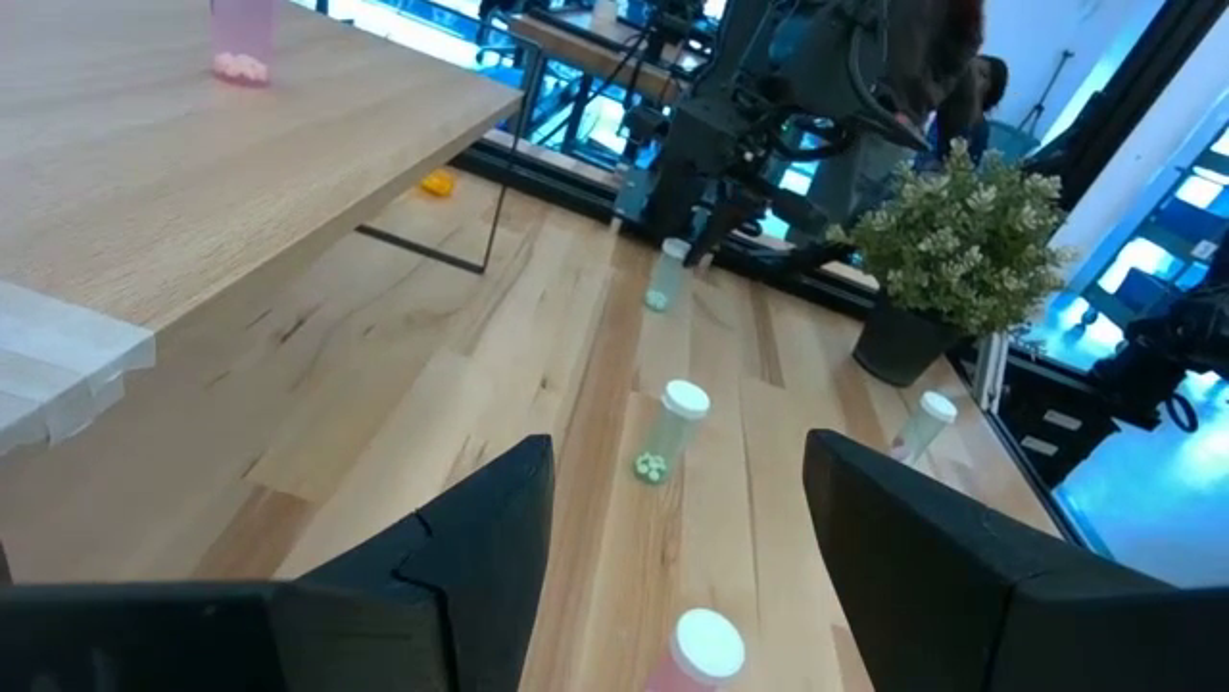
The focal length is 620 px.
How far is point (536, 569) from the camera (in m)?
0.093
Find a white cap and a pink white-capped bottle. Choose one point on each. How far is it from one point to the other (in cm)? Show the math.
White cap: pixel (684, 396), depth ≈ 35.4 cm
Pink white-capped bottle: pixel (233, 64), depth ≈ 26.1 cm
Difference in the image plane ≈ 24.9 cm
Depth difference = 35.4 − 26.1 = 9.3 cm
Distance = √(difference in the image plane² + depth difference²) = √(24.9² + 9.3²) = 26.6 cm
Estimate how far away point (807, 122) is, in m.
0.462
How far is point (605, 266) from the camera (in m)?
0.611
